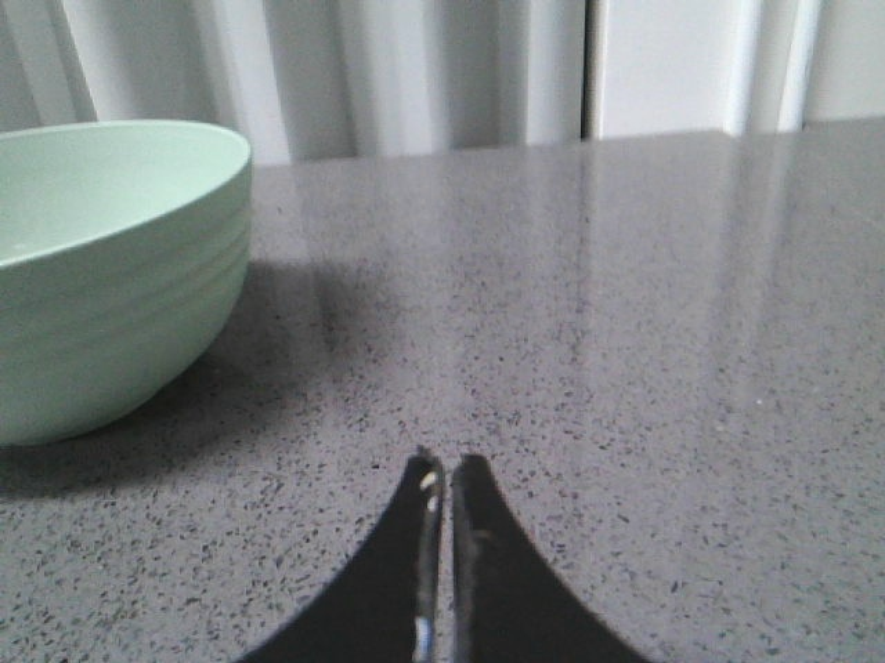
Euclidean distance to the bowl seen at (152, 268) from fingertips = 15.5 centimetres
